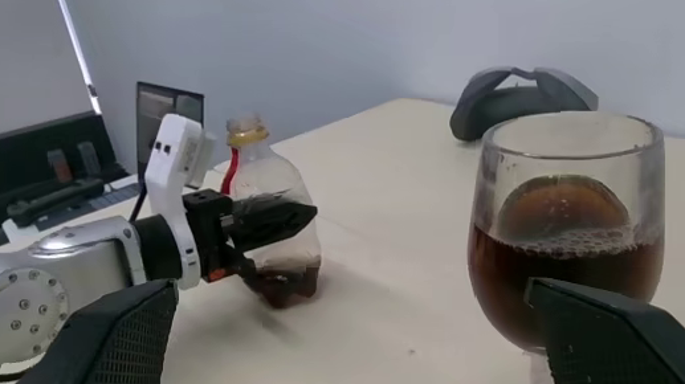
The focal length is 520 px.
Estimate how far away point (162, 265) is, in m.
0.373
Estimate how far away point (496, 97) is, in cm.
66.2
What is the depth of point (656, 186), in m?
0.184
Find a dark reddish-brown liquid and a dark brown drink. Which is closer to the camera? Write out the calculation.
Dark reddish-brown liquid: pixel (281, 286), depth ≈ 42.5 cm
Dark brown drink: pixel (563, 229), depth ≈ 18.5 cm
Comparison: 18.5 < 42.5
Closer to the camera: dark brown drink
